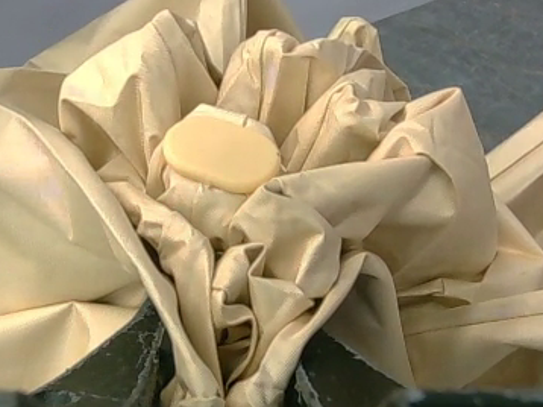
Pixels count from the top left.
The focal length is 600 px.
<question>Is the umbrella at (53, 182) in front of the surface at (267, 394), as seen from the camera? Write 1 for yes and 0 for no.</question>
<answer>0</answer>
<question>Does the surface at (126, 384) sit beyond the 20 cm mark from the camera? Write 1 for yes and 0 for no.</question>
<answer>0</answer>
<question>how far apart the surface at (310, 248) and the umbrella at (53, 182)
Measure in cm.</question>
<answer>Best guess: 5.4 cm.</answer>
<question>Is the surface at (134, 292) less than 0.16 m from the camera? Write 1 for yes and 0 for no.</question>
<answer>1</answer>
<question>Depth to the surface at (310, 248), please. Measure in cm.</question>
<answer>9.7 cm.</answer>
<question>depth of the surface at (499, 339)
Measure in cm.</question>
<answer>Maybe 12.3 cm.</answer>
